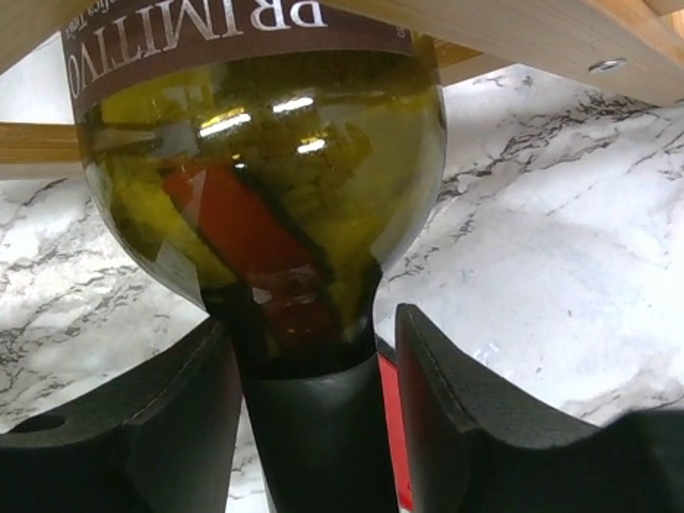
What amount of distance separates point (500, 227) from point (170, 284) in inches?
5.32

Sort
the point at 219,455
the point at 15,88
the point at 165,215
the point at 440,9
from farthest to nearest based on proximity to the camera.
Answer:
the point at 15,88
the point at 219,455
the point at 165,215
the point at 440,9

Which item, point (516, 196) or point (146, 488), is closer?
point (146, 488)

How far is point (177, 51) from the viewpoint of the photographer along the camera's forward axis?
0.086 metres

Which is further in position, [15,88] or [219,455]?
[15,88]

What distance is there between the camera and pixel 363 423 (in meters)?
0.109

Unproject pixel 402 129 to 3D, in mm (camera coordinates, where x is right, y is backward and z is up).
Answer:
(11, -101, 22)

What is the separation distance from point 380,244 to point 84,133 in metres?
0.056

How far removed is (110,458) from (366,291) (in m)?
0.058

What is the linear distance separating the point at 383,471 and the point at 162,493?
0.047 m

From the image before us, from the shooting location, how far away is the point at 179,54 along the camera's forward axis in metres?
0.086

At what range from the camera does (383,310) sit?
0.675 feet

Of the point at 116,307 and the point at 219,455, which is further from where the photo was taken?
the point at 116,307

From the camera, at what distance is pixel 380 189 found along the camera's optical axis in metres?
0.101

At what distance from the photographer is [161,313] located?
199mm

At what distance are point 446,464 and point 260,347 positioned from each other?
0.139 ft

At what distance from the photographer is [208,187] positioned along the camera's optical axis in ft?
0.304

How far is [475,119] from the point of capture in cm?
20.8

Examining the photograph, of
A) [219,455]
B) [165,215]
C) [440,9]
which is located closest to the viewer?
[440,9]

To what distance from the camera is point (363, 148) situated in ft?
0.317

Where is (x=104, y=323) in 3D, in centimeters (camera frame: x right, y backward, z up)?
(-8.1, -19.7, -2.3)

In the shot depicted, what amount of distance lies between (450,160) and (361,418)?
123 mm

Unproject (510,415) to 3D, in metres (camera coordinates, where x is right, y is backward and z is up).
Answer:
(0.023, -0.077, -0.021)
